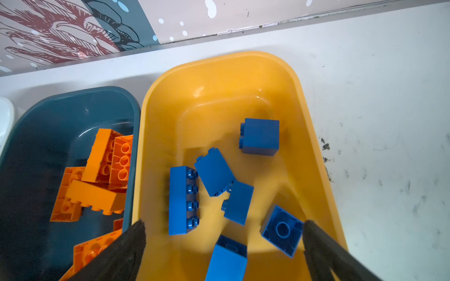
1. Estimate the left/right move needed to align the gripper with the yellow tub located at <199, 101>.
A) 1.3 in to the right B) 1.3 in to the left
B
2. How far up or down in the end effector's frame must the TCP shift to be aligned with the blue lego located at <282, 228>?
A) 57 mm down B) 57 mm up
A
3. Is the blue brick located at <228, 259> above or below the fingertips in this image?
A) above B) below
B
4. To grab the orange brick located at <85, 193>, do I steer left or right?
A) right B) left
B
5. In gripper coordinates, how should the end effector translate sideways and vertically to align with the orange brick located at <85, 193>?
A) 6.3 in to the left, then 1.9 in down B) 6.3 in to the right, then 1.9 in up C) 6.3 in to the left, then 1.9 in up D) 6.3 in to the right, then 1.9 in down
A
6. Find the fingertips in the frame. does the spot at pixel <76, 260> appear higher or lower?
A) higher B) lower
B
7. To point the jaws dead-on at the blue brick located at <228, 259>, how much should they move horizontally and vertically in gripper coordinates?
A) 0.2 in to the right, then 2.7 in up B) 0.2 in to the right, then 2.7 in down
B
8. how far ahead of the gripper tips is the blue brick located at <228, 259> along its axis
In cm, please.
2.0 cm.
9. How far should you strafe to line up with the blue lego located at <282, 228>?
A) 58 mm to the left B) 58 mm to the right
B
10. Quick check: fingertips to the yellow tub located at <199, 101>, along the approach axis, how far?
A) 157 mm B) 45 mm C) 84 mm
A
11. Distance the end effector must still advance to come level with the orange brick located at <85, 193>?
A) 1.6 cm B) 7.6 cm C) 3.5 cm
B
